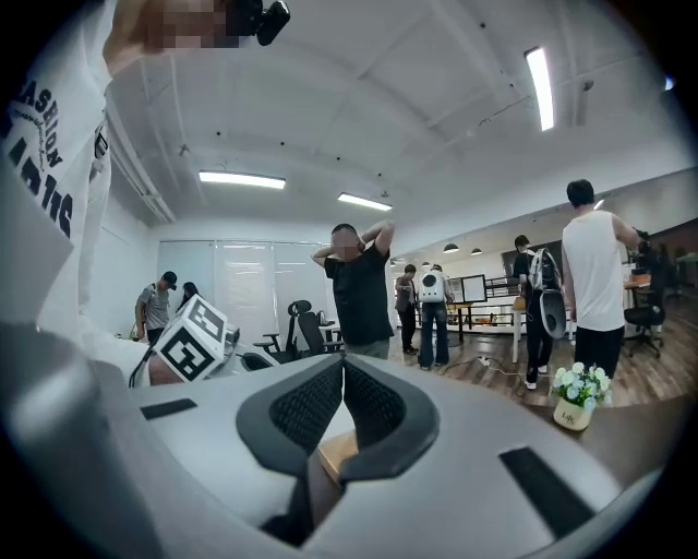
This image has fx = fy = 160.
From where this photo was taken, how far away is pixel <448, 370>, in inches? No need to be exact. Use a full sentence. Seen from the camera, pixel <448, 370> lies at a depth of 73 inches.
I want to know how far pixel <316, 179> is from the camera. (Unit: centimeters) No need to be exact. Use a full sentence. From the viewpoint of this photo, pixel <316, 179> is 331 centimeters away.
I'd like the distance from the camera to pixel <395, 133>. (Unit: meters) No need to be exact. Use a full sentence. From where the picture was taken, pixel <395, 133> is about 2.35 meters away.
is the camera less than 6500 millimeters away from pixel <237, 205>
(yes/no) yes
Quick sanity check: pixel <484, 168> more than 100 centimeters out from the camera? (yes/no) yes
